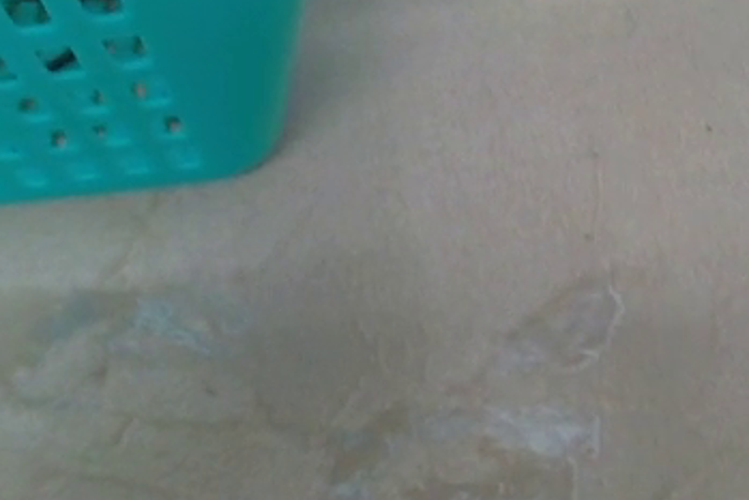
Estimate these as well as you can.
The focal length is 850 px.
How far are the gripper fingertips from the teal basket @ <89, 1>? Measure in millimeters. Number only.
74

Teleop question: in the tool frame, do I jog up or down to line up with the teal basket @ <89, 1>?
up

